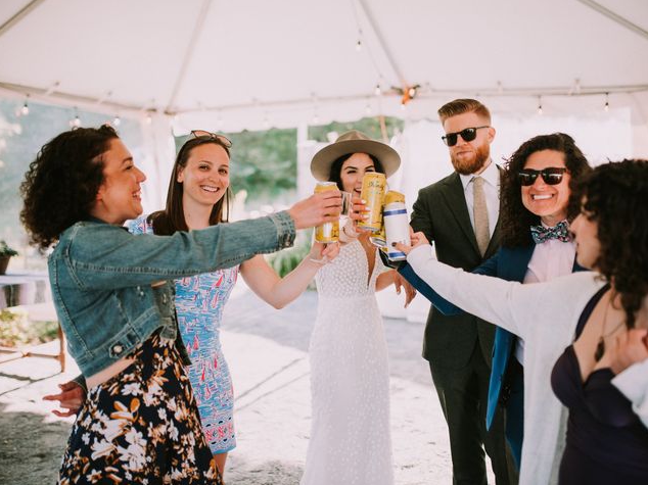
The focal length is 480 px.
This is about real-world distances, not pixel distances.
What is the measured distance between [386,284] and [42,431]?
111 inches

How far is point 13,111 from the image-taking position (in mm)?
6879

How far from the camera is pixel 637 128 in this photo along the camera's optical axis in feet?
14.7

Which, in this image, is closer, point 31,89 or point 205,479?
point 205,479

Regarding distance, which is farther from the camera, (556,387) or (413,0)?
(413,0)

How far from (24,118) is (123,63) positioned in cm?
330

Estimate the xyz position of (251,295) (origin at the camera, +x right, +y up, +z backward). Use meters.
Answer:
(-1.38, -1.02, -9.18)

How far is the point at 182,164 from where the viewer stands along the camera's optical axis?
6.80 feet

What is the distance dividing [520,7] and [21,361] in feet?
19.2

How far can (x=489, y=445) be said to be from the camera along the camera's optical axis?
2.28m

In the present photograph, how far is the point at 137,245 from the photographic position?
1133 millimetres

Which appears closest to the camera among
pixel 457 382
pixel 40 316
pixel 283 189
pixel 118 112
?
pixel 457 382

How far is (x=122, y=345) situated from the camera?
1197 mm

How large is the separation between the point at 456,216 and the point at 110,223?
5.51ft

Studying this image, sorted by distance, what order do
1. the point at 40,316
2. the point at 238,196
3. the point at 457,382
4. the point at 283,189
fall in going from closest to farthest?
the point at 457,382
the point at 40,316
the point at 238,196
the point at 283,189

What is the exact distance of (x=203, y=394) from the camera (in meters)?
1.88

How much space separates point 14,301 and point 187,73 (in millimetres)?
2819

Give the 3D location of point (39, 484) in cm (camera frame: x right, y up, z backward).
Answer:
(-168, -143, -282)

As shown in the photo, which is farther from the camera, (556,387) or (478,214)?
(478,214)

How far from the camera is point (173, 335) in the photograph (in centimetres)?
131

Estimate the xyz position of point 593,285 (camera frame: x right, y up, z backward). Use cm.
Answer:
(73, -12, -130)

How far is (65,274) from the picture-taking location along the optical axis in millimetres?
1150

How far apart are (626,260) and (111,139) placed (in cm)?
132
